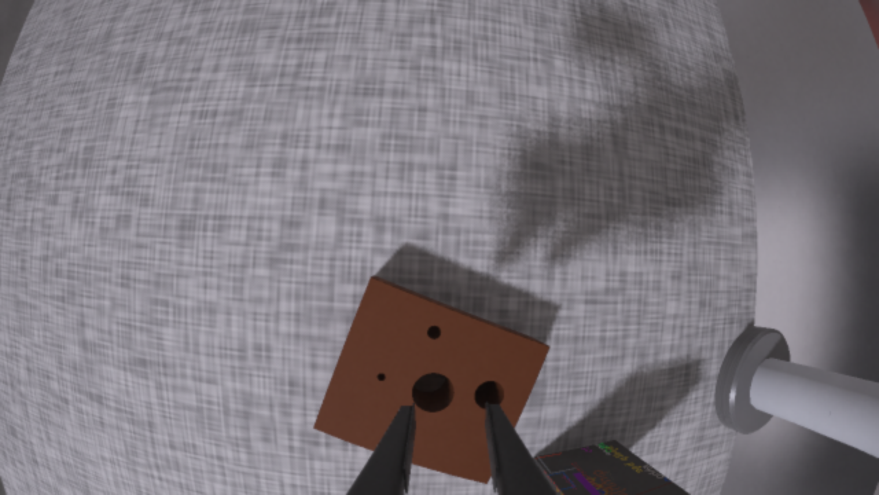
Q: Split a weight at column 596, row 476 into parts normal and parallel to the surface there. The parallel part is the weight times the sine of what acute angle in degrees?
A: 90°
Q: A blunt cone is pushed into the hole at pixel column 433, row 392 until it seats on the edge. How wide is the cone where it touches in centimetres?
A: 2.1 centimetres
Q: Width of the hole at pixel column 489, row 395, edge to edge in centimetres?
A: 1.6 centimetres
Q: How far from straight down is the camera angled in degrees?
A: 7°
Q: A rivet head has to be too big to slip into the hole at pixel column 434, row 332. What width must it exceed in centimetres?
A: 0.7 centimetres
